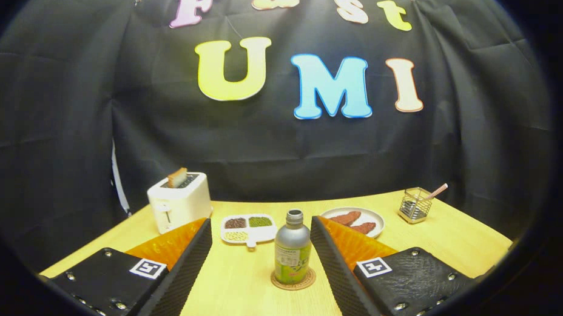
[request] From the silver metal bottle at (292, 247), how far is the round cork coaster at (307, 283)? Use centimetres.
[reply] 14.4
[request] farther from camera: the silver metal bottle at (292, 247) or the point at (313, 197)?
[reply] point at (313, 197)
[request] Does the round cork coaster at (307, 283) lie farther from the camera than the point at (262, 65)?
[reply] nope
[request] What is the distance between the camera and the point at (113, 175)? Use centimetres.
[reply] 65.8
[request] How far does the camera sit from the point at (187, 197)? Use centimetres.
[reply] 40.5
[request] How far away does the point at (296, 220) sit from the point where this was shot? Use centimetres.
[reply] 26.3
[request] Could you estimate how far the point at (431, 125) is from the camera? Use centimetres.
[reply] 77.8
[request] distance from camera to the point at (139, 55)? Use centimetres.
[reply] 61.3
